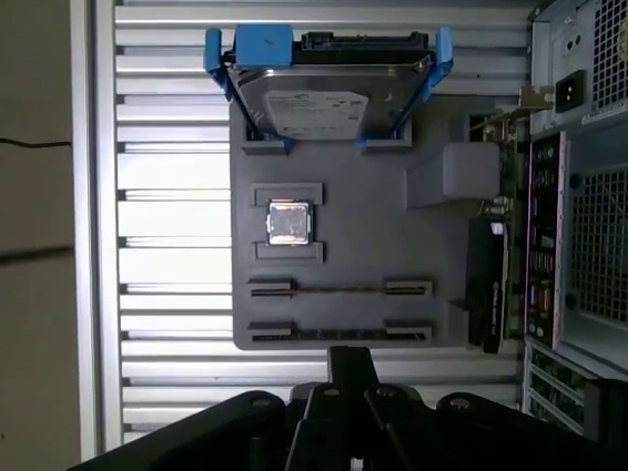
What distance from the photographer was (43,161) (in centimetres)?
115.6

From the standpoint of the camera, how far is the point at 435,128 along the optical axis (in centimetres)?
35.5

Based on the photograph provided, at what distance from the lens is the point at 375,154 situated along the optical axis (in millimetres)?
352

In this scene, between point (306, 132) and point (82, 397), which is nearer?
point (306, 132)

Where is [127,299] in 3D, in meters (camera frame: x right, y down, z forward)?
(-0.156, 0.054, 0.366)

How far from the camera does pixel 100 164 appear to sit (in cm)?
36.2

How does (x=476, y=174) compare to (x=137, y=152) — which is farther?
(x=137, y=152)

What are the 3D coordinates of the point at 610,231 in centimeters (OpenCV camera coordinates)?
(17.7, -0.3, 25.8)

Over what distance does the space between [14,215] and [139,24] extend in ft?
3.405

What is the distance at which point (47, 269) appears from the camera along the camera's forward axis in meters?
1.161

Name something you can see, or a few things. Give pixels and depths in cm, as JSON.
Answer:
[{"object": "slatted worktop", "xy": [174, 193], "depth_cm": 36.3}, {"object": "grey tray", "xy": [428, 238], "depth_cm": 35.5}]

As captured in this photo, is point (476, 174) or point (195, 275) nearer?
point (476, 174)

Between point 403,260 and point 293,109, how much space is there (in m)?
0.158

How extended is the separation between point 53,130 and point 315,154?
1.081m

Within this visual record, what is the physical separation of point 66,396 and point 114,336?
1014 mm

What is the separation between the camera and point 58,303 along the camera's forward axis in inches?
45.89

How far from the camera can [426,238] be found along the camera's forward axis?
13.97 inches

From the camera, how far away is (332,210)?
354 millimetres
